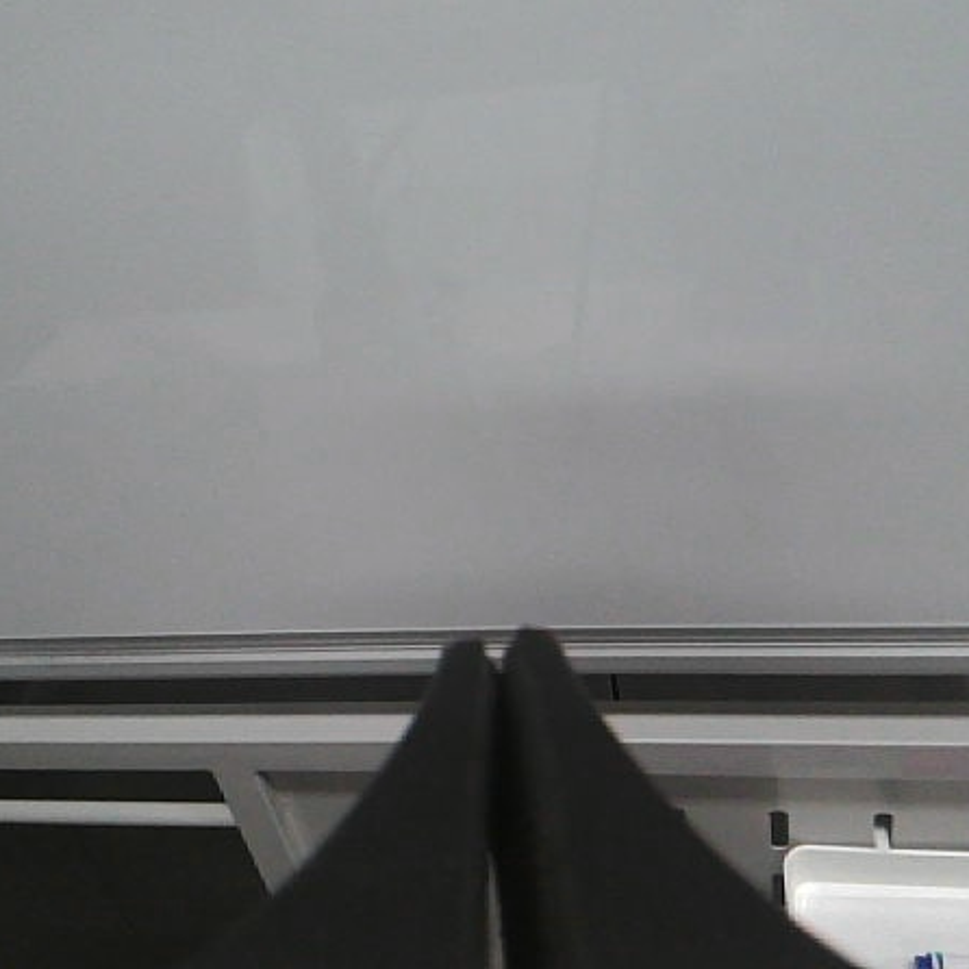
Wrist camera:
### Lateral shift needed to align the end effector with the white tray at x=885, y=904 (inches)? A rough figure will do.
right 6

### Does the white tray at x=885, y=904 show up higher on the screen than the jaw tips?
no

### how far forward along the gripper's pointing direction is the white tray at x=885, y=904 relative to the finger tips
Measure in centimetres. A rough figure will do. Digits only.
22

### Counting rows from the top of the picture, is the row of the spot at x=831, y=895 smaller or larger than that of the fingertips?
larger

